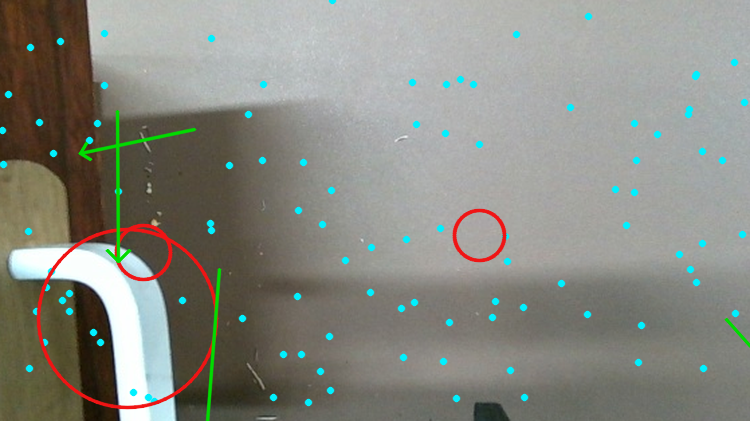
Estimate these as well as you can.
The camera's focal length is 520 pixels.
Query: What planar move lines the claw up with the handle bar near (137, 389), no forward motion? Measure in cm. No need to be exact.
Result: Left 4 cm; up 3 cm
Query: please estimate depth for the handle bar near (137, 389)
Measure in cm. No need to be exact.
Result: About 12 cm
